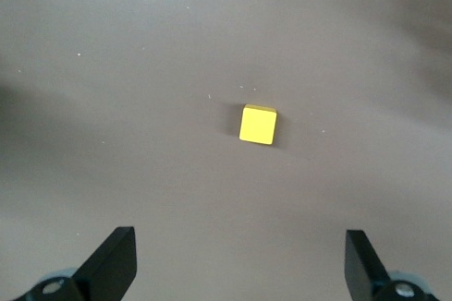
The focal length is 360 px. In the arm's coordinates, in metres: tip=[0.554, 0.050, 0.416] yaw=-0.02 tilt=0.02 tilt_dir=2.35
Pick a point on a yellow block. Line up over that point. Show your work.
Yellow block: at (258, 125)
Where the gripper would land: (262, 123)
Error right in the image ≈ -0.006 m
Error up in the image ≈ -0.002 m
Image right, in the arm's axes = (cos(yaw), sin(yaw)) = (cos(-0.02), sin(-0.02)) = (1.000, -0.020)
Image up, in the arm's axes = (-sin(yaw), cos(yaw)) = (0.020, 1.000)
Move = error right × image right + error up × image up = -0.006 × (1.000, -0.020) + (-0.002) × (0.020, 1.000) = (-0.006, -0.002) m
Goal = tip + move = (0.554, 0.050) + (-0.006, -0.002) = (0.548, 0.048) m
Distance to move = √((-0.006)² + (-0.002)²) = 0.006 m
Lined up to begin with (within 0.02 m)? 0.006 < 0.02, so yes
